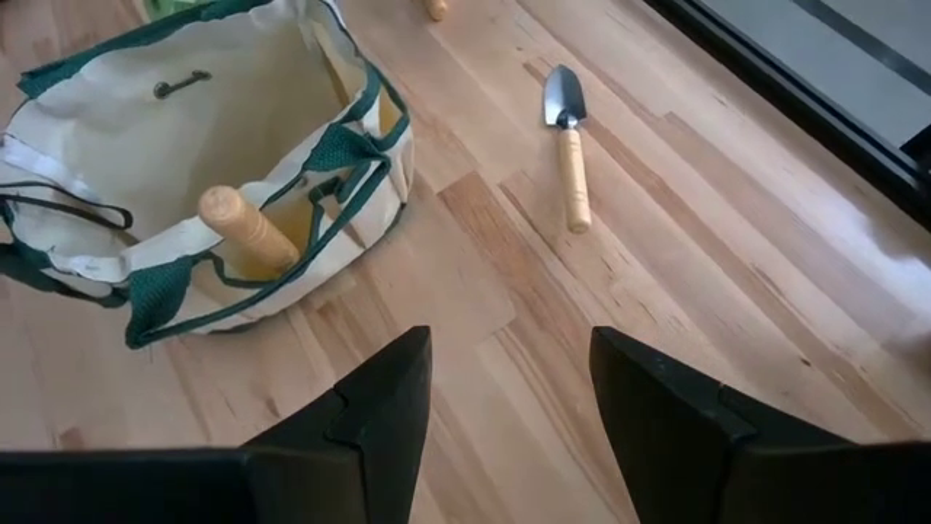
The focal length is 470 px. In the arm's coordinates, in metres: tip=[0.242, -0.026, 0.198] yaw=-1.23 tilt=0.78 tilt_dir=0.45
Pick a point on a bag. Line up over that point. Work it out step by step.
Bag: at (234, 96)
Going straight down, the gripper lands at: (528, 424)
Offset right in the picture ~ -0.180 m
Offset up in the picture ~ 0.193 m
Picture right, in the arm's axes = (cos(yaw), sin(yaw)) = (cos(-1.23), sin(-1.23)) = (0.334, -0.942)
Picture up, in the arm's axes = (-sin(yaw), cos(yaw)) = (0.942, 0.334)
Move = offset right * picture right + offset up * picture up = -0.180 * (0.334, -0.942) + 0.193 * (0.942, 0.334) = (0.122, 0.234) m
Goal = tip + move = (0.242, -0.026) + (0.122, 0.234) = (0.364, 0.208) m
Length of the move = sqrt(0.122**2 + 0.234**2) = 0.264 m
Lined up to begin with (within 0.02 m)? 0.264 >= 0.02, so no
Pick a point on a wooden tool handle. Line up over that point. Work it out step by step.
Wooden tool handle: at (230, 216)
Going straight down, the gripper lands at: (528, 424)
Offset right in the picture ~ -0.104 m
Offset up in the picture ~ 0.057 m
Picture right, in the arm's axes = (cos(yaw), sin(yaw)) = (cos(-1.23), sin(-1.23)) = (0.334, -0.942)
Picture up, in the arm's axes = (-sin(yaw), cos(yaw)) = (0.942, 0.334)
Move = offset right * picture right + offset up * picture up = -0.104 * (0.334, -0.942) + 0.057 * (0.942, 0.334) = (0.019, 0.117) m
Goal = tip + move = (0.242, -0.026) + (0.019, 0.117) = (0.261, 0.091) m
Length of the move = sqrt(0.019**2 + 0.117**2) = 0.119 m
Lined up to begin with (within 0.02 m)? 0.119 >= 0.02, so no
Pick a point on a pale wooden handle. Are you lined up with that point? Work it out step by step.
Pale wooden handle: at (570, 140)
Going straight down, the gripper lands at: (528, 424)
Offset right in the picture ~ 0.044 m
Offset up in the picture ~ 0.215 m
Picture right, in the arm's axes = (cos(yaw), sin(yaw)) = (cos(-1.23), sin(-1.23)) = (0.334, -0.942)
Picture up, in the arm's axes = (-sin(yaw), cos(yaw)) = (0.942, 0.334)
Move = offset right * picture right + offset up * picture up = 0.044 * (0.334, -0.942) + 0.215 * (0.942, 0.334) = (0.217, 0.030) m
Goal = tip + move = (0.242, -0.026) + (0.217, 0.030) = (0.459, 0.004) m
Length of the move = sqrt(0.217**2 + 0.030**2) = 0.219 m
Lined up (within 0.02 m)? 0.219 >= 0.02, so no
